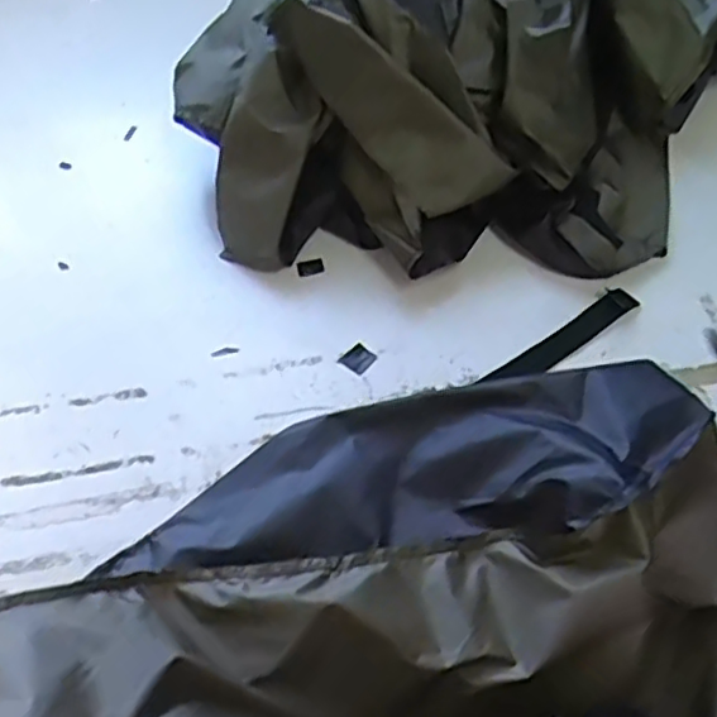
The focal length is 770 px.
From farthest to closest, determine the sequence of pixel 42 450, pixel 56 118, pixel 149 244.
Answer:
pixel 56 118, pixel 149 244, pixel 42 450

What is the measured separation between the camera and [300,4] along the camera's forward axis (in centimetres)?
49.9

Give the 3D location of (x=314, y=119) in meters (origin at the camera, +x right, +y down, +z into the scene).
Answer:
(-0.031, -0.170, 0.540)

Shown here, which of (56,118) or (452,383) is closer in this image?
(452,383)

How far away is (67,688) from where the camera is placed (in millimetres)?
339

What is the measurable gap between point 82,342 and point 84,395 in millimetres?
44

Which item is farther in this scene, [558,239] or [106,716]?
[558,239]

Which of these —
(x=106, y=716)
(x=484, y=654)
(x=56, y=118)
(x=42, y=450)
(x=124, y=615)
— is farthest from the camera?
(x=56, y=118)

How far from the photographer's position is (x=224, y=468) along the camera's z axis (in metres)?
0.500

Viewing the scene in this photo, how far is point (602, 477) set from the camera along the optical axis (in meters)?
0.439

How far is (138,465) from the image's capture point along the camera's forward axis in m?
0.502

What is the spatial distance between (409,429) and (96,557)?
20.5 cm

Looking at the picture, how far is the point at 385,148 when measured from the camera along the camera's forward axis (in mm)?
523

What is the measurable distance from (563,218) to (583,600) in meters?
0.268

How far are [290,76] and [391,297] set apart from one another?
17.2cm

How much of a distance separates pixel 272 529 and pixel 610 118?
419 mm

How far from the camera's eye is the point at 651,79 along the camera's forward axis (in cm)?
59.3

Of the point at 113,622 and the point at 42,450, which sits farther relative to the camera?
the point at 42,450

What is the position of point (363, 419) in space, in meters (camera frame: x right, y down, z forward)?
(0.003, 0.038, 0.491)

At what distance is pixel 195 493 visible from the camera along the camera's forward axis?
49.2 cm

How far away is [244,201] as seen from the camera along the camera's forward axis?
552 mm

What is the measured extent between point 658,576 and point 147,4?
2.263ft

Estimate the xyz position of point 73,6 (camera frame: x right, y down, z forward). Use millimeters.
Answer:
(-292, -361, 772)
